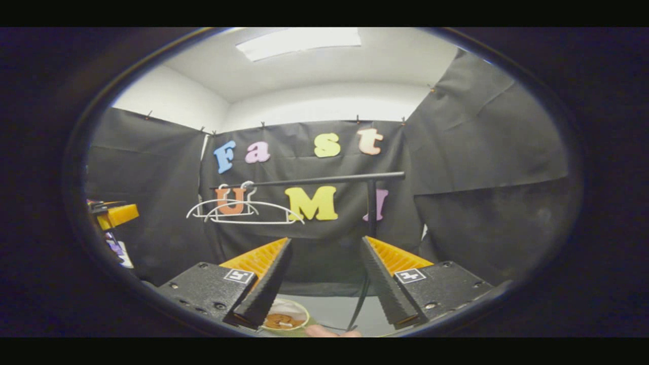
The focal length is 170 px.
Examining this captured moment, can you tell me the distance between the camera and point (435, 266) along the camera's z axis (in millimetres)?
77

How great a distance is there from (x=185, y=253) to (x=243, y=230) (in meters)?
0.568

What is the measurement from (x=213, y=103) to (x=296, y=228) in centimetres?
204.4

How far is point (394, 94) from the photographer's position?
4.703 feet

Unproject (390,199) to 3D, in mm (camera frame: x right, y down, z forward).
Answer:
(526, 13, 1179)

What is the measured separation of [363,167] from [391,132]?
45.0 centimetres

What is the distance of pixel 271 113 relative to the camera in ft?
5.339

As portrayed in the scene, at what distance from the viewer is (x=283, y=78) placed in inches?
60.18

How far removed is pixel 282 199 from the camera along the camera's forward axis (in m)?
1.277

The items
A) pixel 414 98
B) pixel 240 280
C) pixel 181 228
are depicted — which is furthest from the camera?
pixel 414 98

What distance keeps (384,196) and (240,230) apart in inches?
47.36

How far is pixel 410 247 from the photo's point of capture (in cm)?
111.8

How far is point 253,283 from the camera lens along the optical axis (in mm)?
77

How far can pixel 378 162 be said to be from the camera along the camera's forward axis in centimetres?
121.9

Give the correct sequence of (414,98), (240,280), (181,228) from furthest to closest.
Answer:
1. (414,98)
2. (181,228)
3. (240,280)

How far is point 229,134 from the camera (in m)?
1.426

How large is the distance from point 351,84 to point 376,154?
1.236m

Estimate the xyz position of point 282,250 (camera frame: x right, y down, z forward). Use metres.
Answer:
(-0.032, 0.049, 0.130)

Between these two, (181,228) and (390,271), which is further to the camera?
(181,228)

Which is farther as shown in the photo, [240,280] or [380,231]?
[380,231]

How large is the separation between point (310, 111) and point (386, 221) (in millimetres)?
1450

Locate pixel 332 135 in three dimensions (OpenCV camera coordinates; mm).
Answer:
(97, -586, 1286)

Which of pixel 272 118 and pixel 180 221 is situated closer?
pixel 180 221
